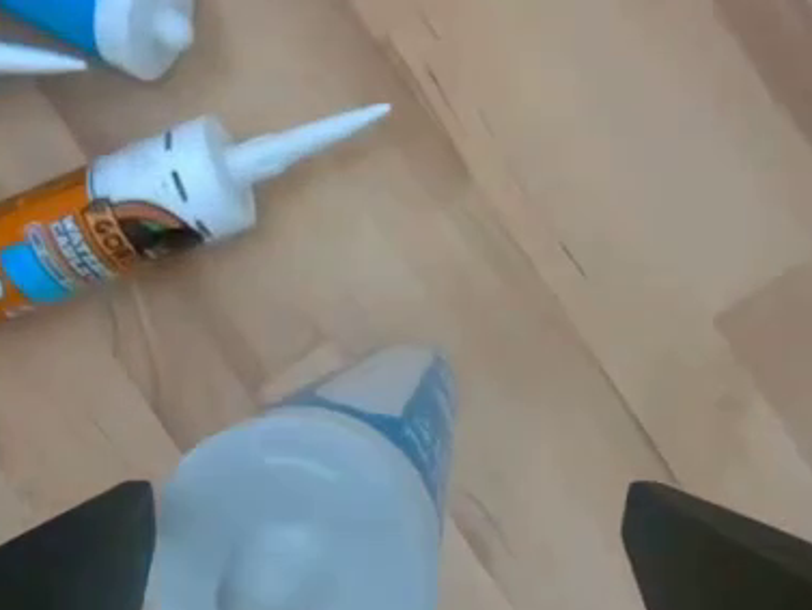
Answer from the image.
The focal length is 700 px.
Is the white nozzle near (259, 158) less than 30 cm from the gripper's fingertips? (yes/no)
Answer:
Yes
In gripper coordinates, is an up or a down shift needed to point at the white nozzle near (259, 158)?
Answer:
Up
